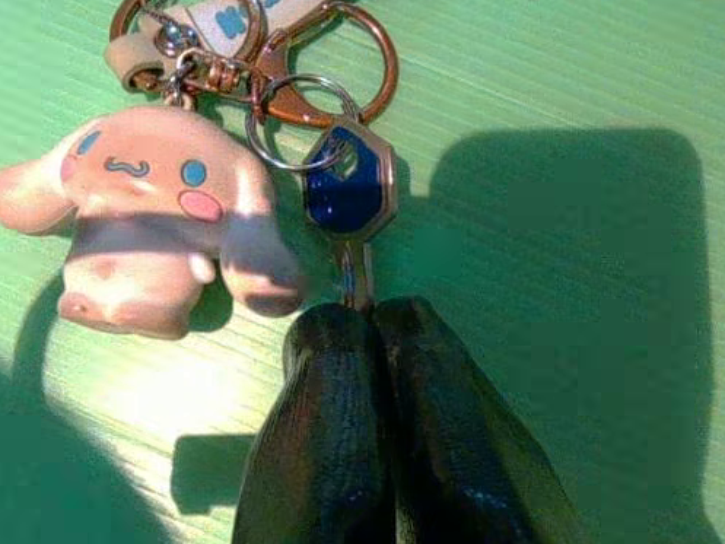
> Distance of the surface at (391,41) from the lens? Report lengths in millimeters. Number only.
126
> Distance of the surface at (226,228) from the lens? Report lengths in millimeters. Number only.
101
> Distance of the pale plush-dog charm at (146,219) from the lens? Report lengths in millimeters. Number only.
103
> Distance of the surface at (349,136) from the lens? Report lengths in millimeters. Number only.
105
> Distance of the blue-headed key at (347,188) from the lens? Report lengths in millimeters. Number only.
103
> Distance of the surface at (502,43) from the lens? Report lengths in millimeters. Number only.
128
